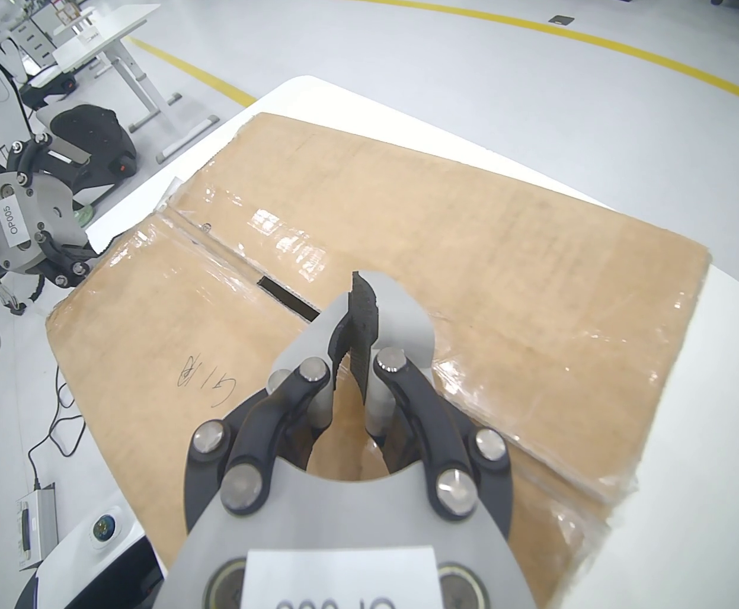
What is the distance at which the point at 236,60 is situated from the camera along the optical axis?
2.05m

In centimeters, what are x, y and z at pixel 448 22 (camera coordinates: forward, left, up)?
(170.2, -51.3, 182.2)

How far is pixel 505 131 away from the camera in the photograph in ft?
4.03

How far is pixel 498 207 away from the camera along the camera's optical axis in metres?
0.14

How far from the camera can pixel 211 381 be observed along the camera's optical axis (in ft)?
0.45

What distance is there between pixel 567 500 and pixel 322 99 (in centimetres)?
63.6

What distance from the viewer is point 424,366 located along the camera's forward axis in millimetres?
98

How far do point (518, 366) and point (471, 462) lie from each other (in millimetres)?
54

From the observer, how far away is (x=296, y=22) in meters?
2.15

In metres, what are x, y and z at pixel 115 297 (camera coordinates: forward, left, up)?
(0.174, 0.168, 0.004)

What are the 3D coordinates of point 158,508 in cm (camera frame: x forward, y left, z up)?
(11.7, 9.3, -9.0)

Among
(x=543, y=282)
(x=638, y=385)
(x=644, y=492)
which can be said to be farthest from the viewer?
(x=644, y=492)

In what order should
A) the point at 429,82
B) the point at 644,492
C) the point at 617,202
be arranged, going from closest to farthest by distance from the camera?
the point at 644,492
the point at 617,202
the point at 429,82

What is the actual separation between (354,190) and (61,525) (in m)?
1.55

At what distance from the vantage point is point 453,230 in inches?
5.68

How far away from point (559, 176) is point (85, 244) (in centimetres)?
137.6

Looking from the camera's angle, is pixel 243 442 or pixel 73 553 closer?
pixel 243 442

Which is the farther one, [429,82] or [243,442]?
[429,82]

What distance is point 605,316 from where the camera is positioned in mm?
112

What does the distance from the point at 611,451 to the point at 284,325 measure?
0.455ft

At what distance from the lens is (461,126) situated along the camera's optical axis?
128.8cm

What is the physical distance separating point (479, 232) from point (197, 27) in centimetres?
427.8

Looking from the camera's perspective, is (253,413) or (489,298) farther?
(489,298)
